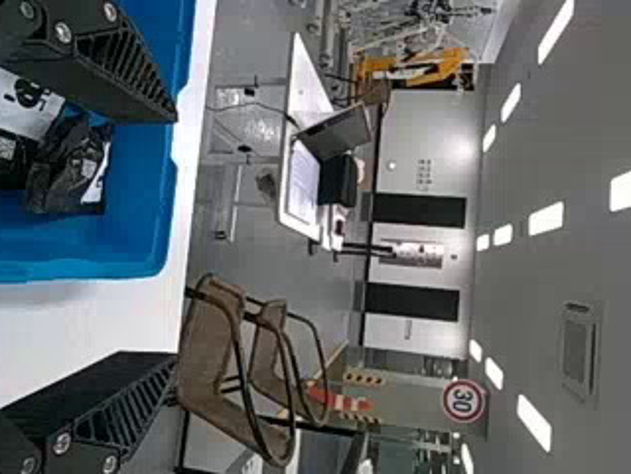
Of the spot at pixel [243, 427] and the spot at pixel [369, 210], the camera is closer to the spot at pixel [243, 427].
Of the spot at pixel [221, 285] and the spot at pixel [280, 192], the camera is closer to the spot at pixel [280, 192].
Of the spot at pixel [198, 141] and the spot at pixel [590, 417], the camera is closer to the spot at pixel [198, 141].
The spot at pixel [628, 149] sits three hundred twenty-nine centimetres from the camera.
